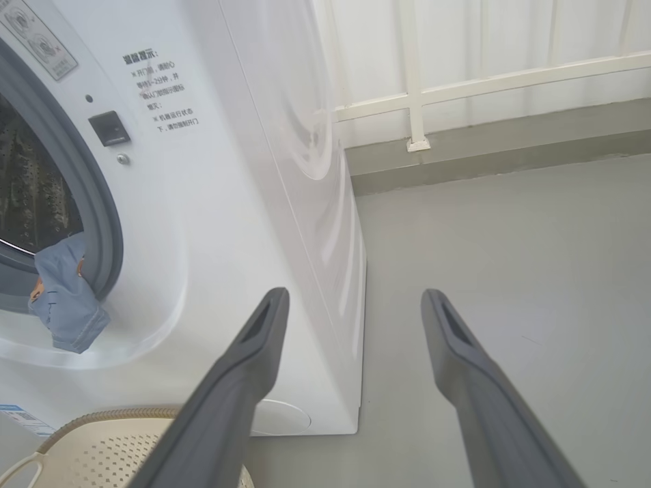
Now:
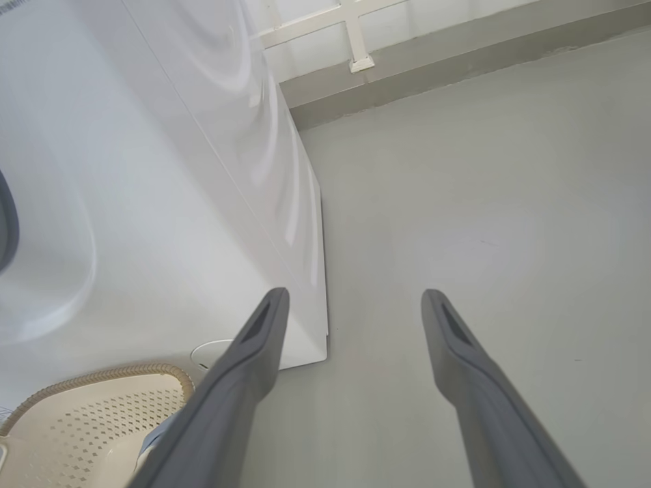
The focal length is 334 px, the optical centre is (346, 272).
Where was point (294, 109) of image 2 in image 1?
[354, 177]
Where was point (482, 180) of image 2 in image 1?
[526, 273]
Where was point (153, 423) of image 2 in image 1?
hidden
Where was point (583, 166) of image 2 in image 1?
[630, 274]
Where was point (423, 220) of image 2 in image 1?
[465, 303]
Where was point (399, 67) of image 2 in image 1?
[453, 152]
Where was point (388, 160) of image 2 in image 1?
[434, 238]
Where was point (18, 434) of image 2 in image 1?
[55, 454]
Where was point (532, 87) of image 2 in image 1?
[581, 188]
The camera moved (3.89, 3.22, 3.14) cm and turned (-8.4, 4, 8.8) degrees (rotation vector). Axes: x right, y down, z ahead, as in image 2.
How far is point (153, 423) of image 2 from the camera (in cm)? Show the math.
In image 1: hidden, so can't triangulate
Estimated depth ≈ 50.2 cm
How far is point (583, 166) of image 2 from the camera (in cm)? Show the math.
In image 1: (630, 274)
Lens distortion: too large to triangulate
Estimated depth ≈ 62.0 cm
